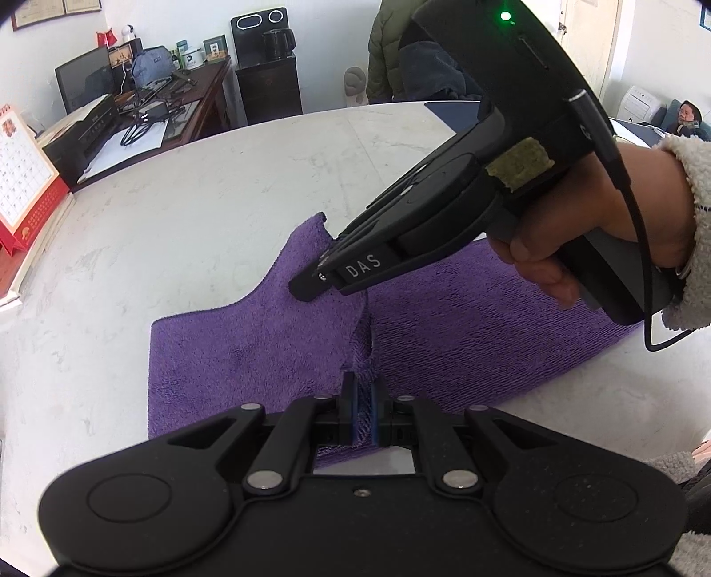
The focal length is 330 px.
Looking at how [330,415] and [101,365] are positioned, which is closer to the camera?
[330,415]

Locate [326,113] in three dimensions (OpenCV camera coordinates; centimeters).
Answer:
(-6.2, -33.9, 52.1)

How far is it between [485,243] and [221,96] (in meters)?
1.823

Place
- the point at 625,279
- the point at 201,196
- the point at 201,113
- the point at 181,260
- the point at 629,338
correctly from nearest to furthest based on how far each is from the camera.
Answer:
the point at 625,279
the point at 629,338
the point at 181,260
the point at 201,196
the point at 201,113

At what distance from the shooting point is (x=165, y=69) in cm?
114.5

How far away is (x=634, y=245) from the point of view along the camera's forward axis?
0.347ft

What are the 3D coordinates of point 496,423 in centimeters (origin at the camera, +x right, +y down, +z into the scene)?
(3.9, 3.5, 8.5)

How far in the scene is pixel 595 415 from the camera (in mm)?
198

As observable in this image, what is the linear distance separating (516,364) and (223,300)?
9.95 inches

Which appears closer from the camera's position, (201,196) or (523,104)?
(523,104)

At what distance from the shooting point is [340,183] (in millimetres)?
379

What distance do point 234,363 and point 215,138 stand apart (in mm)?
470

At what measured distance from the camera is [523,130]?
0.090 metres

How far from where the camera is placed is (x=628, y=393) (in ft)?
0.672

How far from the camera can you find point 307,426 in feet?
0.282

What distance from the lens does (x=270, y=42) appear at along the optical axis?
126.0 centimetres

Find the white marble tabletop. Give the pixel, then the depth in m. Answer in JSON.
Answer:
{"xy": [177, 231], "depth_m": 0.349}

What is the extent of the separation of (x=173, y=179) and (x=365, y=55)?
1739mm
